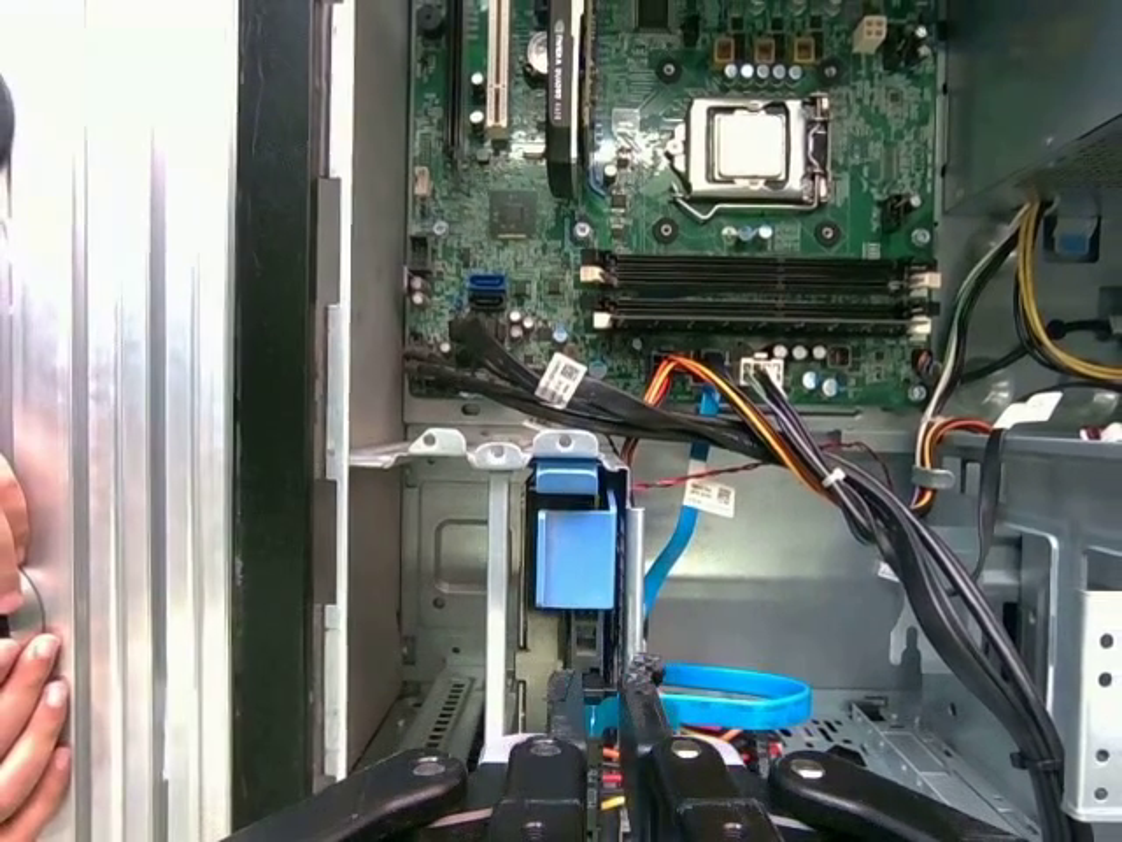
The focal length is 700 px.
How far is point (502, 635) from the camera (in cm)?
18.9
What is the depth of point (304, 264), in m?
0.17
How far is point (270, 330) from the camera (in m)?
0.17
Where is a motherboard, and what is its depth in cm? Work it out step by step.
Pixel: (653, 179)
Opposite edges: (411, 204), (935, 204)
Apparent size = 935 - 411 = 524 px
Real size: about 24.4 cm
Depth = focal length * real size / apparent size = 700 * 24.4 / 524 = 32.6 cm
